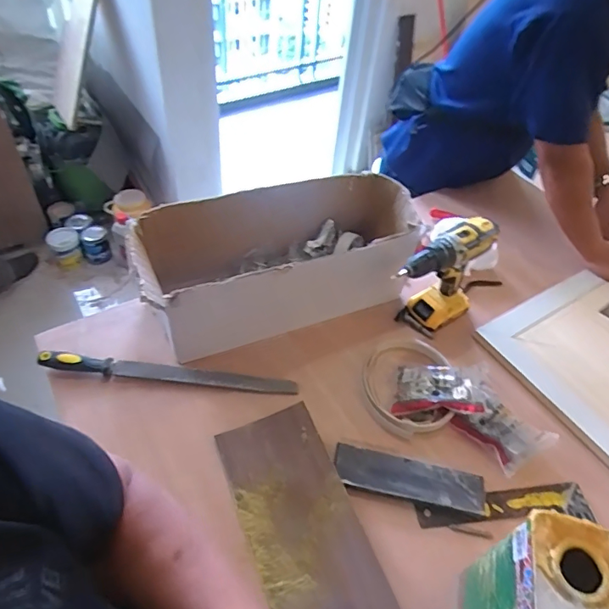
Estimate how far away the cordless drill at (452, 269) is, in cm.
84.1
